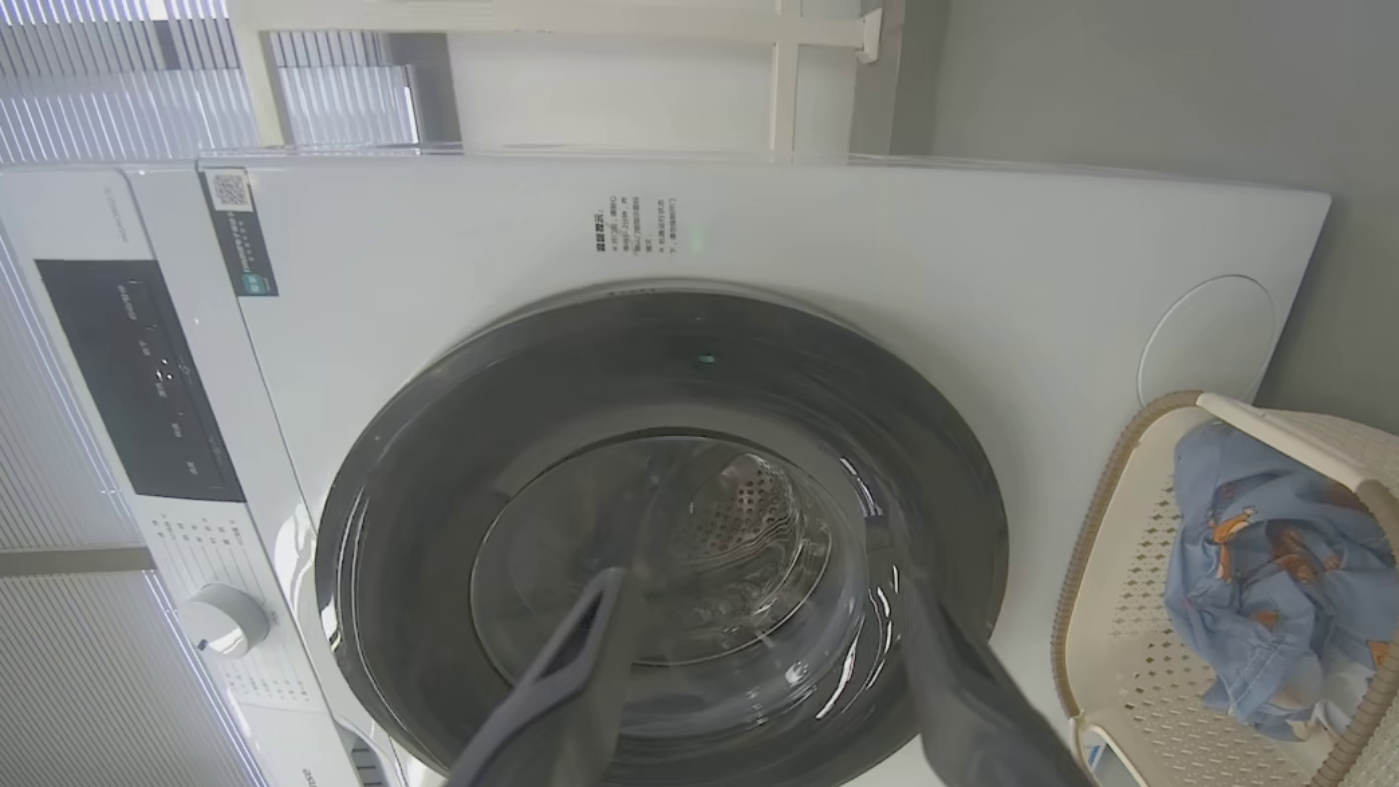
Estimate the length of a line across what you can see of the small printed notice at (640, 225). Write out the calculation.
Physical size ~ 4.6 cm
Edge pixels: (594, 225), (678, 225)
Size in pixels = 678 - 594 = 84 px
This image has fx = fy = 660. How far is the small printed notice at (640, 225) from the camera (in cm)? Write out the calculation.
Distance from the camera = focal length * physical size / size in pixels = 660 * 4.6 / 84 = 36.1 cm
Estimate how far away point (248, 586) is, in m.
0.437
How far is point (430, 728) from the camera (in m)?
0.471
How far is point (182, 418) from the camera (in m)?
0.380
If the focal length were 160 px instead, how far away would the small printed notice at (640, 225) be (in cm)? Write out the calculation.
Distance from the camera = focal length * physical size / size in pixels = 160 * 4.6 / 84 = 8.8 cm
